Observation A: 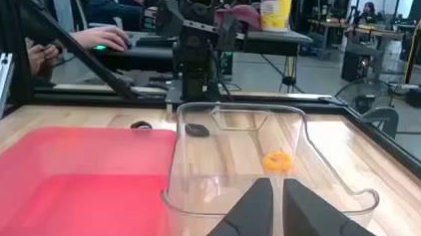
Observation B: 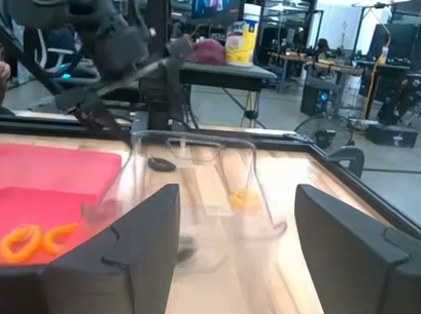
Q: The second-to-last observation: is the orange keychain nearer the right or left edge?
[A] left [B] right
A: B
